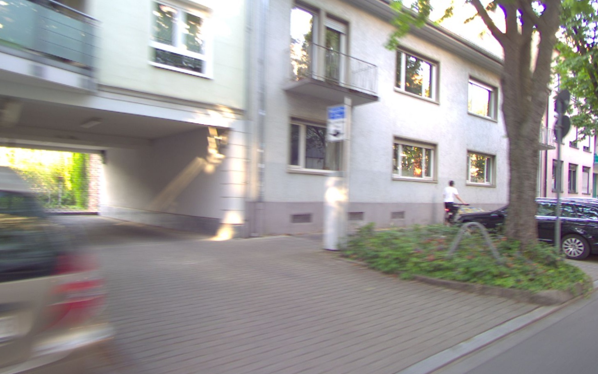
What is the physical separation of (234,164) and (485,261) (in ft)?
19.9

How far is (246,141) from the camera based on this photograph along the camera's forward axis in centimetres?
1024

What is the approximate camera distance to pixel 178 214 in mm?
12199

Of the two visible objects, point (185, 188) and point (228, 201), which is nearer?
point (228, 201)

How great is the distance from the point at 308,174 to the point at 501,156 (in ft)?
43.2

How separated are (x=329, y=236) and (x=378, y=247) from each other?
159 cm

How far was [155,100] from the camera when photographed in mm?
8715

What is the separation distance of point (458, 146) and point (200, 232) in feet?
39.8

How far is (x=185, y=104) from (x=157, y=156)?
4.95 meters

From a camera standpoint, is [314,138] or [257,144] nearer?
[257,144]

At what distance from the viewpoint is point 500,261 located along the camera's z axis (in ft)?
21.8

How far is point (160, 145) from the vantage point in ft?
43.9

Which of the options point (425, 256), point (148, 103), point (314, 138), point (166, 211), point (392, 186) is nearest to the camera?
point (425, 256)

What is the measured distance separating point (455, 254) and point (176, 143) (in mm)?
8778

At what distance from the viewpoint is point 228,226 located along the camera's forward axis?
400 inches

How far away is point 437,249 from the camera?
6.92m

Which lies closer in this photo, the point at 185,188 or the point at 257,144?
the point at 257,144

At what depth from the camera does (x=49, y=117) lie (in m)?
10.1

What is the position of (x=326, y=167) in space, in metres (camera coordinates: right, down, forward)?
(0.83, -0.59, 12.73)

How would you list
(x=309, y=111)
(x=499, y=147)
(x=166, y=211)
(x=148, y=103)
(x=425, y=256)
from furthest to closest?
(x=499, y=147), (x=166, y=211), (x=309, y=111), (x=148, y=103), (x=425, y=256)

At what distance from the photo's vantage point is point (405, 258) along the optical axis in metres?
7.08

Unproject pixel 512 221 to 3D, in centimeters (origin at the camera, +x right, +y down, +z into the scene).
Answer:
(370, 58, 728)

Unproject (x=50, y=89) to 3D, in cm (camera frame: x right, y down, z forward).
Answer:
(-461, -174, 735)
